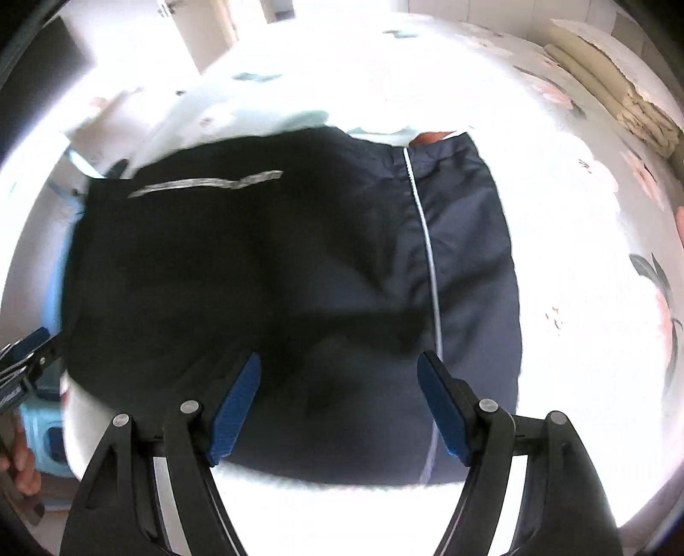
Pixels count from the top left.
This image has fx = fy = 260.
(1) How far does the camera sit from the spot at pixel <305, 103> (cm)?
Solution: ~34.2 centimetres.
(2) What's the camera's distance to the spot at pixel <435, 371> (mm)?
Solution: ~97 millimetres.
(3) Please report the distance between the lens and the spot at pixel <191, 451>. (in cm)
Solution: ~5.3 centimetres.
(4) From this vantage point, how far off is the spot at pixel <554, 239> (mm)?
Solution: ~228 millimetres.
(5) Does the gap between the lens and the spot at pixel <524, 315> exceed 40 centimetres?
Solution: No.
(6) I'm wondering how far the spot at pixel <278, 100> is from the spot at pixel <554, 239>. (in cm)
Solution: ~45.9 centimetres.
